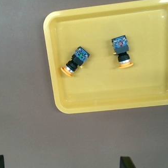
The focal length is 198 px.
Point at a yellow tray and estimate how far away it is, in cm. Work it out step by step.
Location: (112, 5)
Opposite edges: (111, 4), (124, 109)
Size in the image = √((124 − 111)² + (109 − 4)²) = 106 px
Physical size ≈ 26.3 cm
Depth = focal length × physical size / size in the image = 198 × 26.3 / 106 = 49.1 cm
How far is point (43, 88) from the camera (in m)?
0.551
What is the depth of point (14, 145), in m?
0.606
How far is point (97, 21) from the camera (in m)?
0.494
